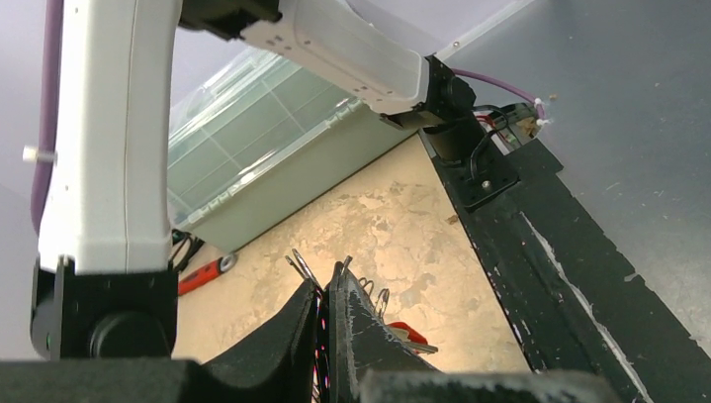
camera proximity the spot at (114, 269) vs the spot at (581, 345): the spot at (114, 269)
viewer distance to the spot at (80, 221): 21 centimetres
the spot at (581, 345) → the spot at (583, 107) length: 29 centimetres
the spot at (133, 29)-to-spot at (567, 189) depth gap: 21 centimetres
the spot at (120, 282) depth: 22 centimetres
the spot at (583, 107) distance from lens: 49 centimetres
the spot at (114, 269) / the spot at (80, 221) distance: 3 centimetres
